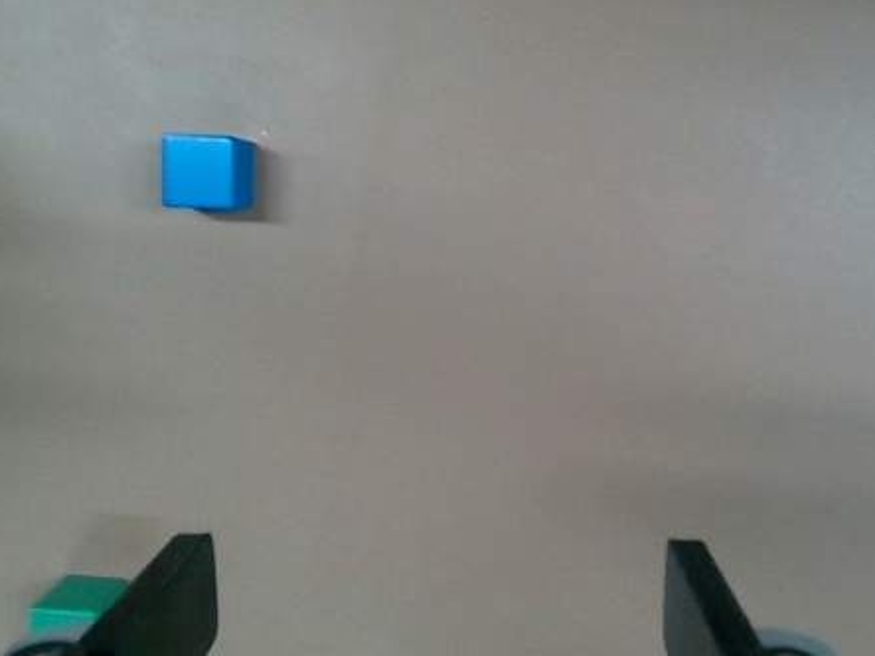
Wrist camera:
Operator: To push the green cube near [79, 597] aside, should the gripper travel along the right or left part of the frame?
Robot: Left.
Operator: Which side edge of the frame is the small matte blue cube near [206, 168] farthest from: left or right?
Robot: Right.
